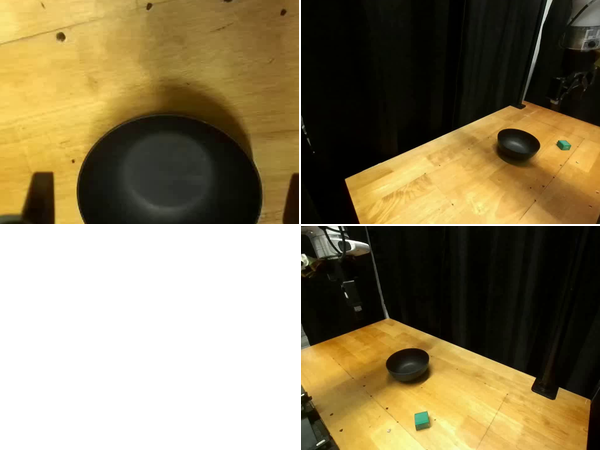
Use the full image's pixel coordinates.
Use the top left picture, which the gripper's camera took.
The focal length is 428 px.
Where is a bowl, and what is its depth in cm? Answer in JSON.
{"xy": [169, 167], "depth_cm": 43.5}
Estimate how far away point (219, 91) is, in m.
0.398
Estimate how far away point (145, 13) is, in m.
0.386
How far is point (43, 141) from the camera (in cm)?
46.0
